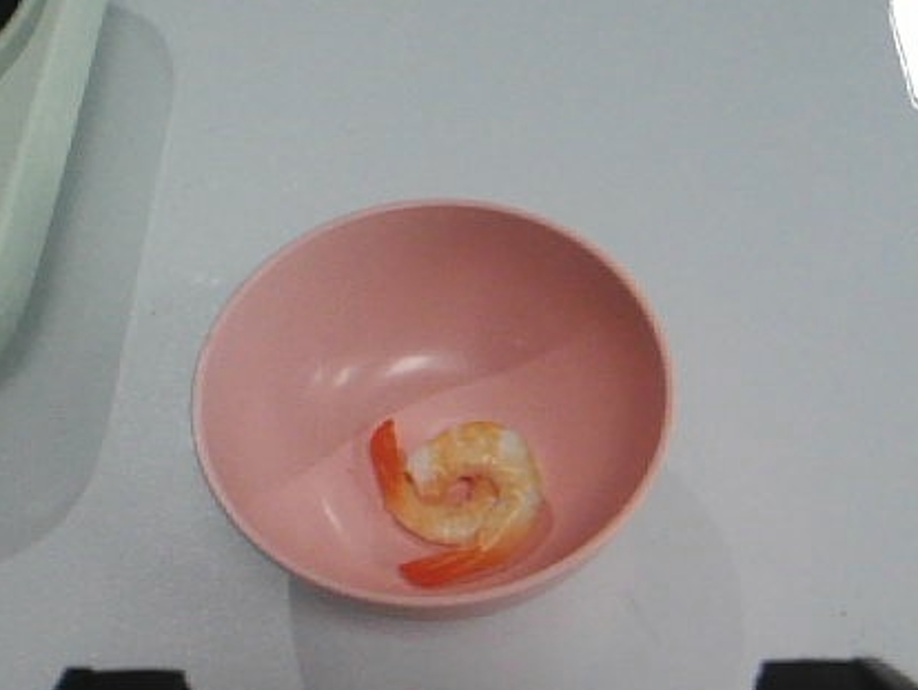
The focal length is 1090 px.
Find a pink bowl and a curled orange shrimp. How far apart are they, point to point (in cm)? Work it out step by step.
Pink bowl: at (424, 313), depth ~ 35.9 cm
Curled orange shrimp: at (468, 495), depth ~ 33.8 cm
Offset in the image plane ~ 6.1 cm
Depth offset = 35.9 - 33.8 = 2.1 cm
Straight-line distance = sqrt(offset in the image plane**2 + depth offset**2) = sqrt(6.1**2 + 2.1**2) = 6.5 cm
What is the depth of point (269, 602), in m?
0.34
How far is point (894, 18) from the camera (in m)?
0.46
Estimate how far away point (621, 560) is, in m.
0.34
